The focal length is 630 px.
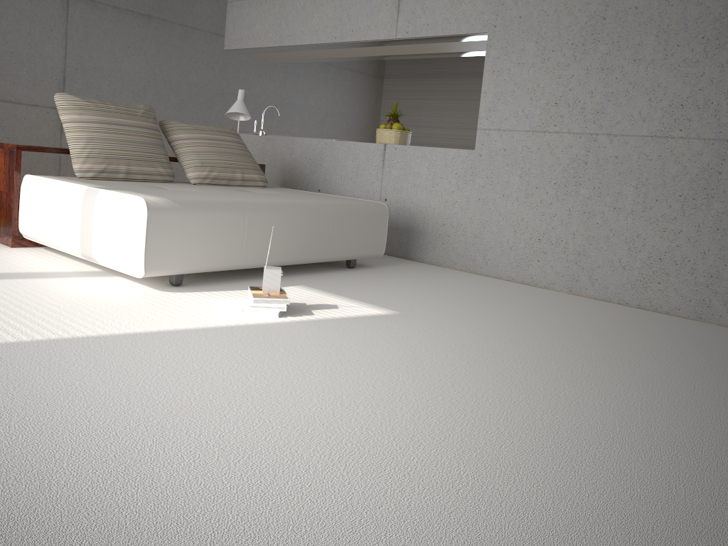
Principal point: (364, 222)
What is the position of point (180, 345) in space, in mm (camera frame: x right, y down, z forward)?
(-758, 505, 2593)

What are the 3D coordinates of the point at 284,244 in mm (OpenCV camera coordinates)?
(-524, 142, 4156)

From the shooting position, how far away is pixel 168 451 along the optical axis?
1.69 metres

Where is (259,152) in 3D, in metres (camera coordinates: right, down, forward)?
(-1.15, -0.77, 6.91)

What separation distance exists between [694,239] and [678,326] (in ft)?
2.09

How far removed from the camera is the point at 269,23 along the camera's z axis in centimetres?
678

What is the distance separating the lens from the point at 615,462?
1.88m

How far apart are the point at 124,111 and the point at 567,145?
132 inches

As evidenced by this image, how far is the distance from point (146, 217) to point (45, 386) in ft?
4.72

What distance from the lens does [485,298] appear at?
13.8ft

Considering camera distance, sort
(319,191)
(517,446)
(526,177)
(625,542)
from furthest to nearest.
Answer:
1. (319,191)
2. (526,177)
3. (517,446)
4. (625,542)

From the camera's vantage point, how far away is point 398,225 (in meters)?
5.70

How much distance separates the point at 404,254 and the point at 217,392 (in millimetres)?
3644

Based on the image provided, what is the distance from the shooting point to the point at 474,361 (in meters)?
2.76

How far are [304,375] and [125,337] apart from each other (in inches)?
32.2

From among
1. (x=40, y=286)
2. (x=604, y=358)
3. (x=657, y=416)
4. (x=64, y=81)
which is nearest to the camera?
(x=657, y=416)

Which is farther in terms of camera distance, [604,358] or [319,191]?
[319,191]

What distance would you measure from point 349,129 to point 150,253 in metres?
7.31

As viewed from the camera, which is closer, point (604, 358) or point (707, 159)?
point (604, 358)

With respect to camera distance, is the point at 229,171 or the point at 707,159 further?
the point at 229,171

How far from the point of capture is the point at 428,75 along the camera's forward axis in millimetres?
10370

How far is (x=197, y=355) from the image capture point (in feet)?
8.17

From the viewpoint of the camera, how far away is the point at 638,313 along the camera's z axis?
4190 millimetres
